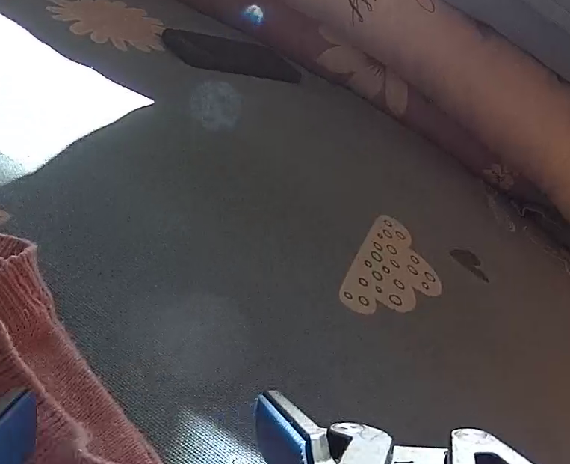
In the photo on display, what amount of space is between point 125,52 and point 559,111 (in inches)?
18.60

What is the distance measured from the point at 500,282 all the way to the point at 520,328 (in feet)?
0.174

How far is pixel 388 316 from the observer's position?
0.350 meters

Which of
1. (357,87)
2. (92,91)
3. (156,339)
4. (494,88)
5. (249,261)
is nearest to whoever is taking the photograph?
(156,339)

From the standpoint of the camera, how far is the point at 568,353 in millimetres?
430

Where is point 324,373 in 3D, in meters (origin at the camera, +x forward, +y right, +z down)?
(0.287, 0.022, 0.073)

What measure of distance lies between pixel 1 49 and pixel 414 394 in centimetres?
41.1

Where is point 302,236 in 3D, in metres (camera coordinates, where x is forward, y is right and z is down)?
(0.375, 0.012, 0.003)

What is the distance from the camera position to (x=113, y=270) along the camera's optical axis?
0.276 meters

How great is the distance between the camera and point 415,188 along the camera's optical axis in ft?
1.735

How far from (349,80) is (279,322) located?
0.453 m

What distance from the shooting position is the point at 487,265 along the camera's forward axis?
0.475 m

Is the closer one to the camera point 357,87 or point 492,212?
point 492,212

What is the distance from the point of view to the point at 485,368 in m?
0.357

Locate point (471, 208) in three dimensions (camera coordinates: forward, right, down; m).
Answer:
(0.559, 0.195, -0.026)

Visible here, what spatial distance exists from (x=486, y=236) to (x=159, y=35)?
397 mm

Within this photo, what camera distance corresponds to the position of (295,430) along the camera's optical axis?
10.8cm

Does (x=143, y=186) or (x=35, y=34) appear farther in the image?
(x=35, y=34)

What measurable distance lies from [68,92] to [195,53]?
0.199m

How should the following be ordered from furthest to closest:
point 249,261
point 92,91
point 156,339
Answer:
point 92,91 → point 249,261 → point 156,339

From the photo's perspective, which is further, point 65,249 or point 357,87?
point 357,87

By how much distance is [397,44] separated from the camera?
60.7 cm

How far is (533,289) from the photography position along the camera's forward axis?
0.485 metres
